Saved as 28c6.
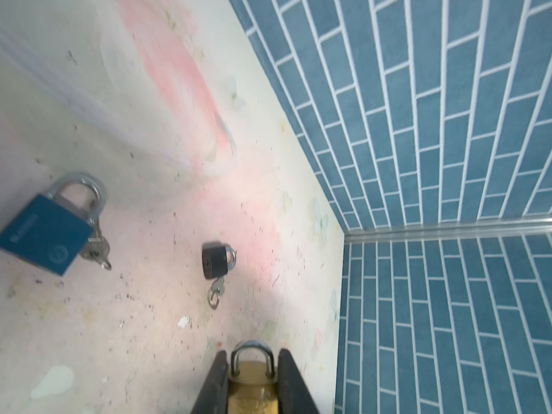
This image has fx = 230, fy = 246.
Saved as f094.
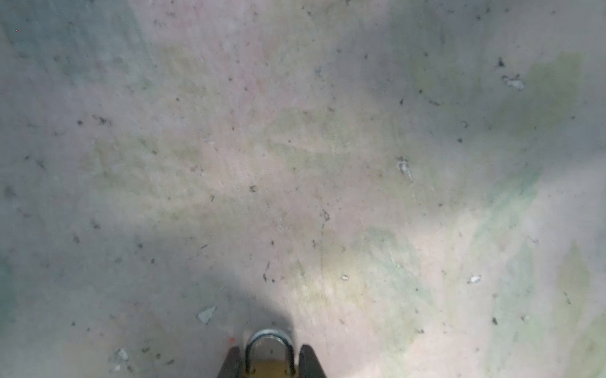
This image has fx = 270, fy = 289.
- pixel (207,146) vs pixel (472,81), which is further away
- Pixel (472,81).
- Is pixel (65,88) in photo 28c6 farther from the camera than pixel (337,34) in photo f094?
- Yes.
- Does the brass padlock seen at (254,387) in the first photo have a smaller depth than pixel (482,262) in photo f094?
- Yes.
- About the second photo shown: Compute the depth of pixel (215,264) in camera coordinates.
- 88 millimetres.
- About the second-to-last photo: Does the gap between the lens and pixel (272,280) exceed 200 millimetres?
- Yes.
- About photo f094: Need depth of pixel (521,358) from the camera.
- 135 millimetres.
